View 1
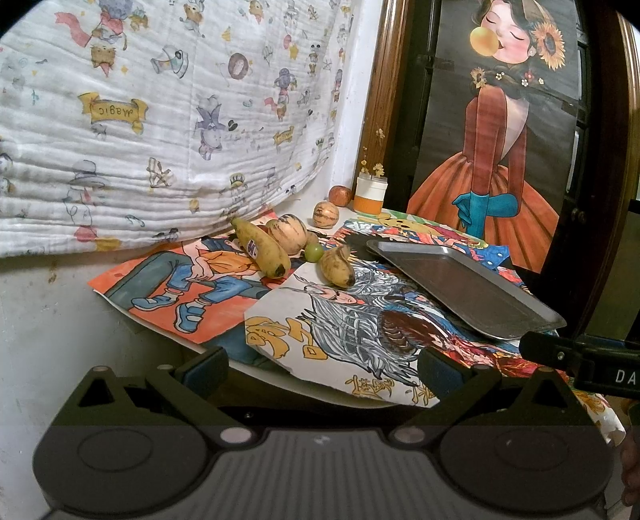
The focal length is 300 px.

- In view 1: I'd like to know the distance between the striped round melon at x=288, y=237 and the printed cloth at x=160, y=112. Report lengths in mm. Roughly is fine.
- 214 millimetres.
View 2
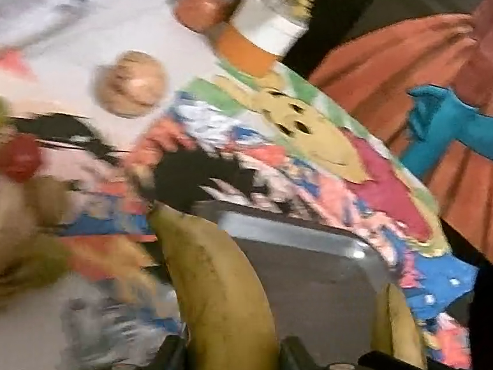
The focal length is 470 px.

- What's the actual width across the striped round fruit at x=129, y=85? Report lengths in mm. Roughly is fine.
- 58 millimetres.
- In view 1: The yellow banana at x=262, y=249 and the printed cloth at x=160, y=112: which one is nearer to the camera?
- The printed cloth.
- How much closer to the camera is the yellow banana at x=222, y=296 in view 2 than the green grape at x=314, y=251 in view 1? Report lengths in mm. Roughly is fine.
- 226 millimetres.
